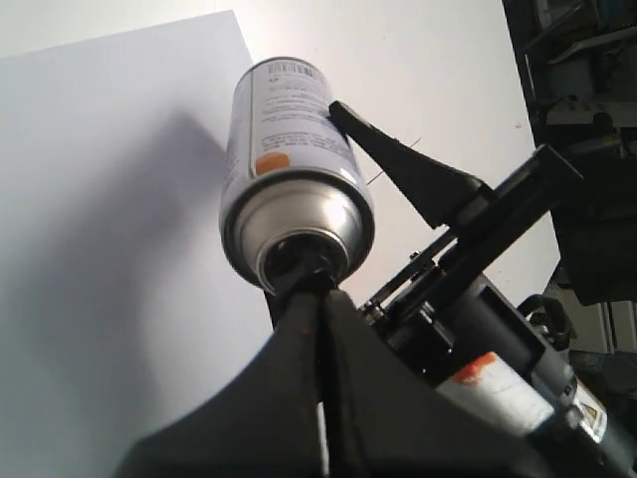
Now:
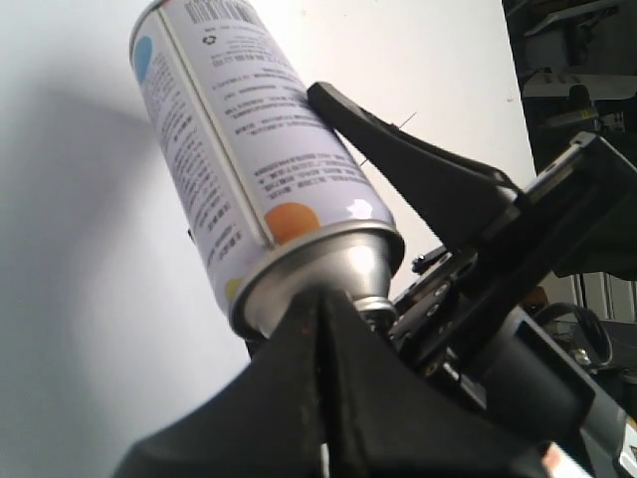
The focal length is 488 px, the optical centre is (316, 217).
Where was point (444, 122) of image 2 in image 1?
[451, 145]
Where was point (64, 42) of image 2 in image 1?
[117, 74]
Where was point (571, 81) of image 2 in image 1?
[596, 108]
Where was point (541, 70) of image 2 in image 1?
[566, 98]
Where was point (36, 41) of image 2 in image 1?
[95, 73]
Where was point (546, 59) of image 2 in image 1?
[571, 87]
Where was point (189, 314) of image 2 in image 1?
[211, 304]
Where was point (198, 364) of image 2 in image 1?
[218, 349]
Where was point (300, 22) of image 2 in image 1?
[314, 56]
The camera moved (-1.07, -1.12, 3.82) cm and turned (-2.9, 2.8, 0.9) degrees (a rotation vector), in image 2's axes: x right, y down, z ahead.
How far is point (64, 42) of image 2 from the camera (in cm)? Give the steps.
Match in image 1: (117, 74)
Lens distortion: small
Corrected for the turn = (117, 74) rotated by (2.9, -2.8, -0.9) degrees = (82, 47)
Shift in x = 82 - 64 = 18 px
Pixels from centre = 82 - 316 = -234 px
Depth = (focal length * move right - pixels from centre * move ahead) / shift = (488 * (-1.07) - (-234) * 3.82) / 18 = (-522.16 - (-893.88)) / 18 = 371.72 / 18 = 20.7 cm
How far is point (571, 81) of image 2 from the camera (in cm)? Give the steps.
Match in image 1: (596, 108)
Lens distortion: small
Corrected for the turn = (596, 108) rotated by (2.9, -2.8, -0.9) degrees = (567, 81)
Shift in x = 567 - 571 = -4 px, too small to triangulate
Depth ~ 247.0 cm
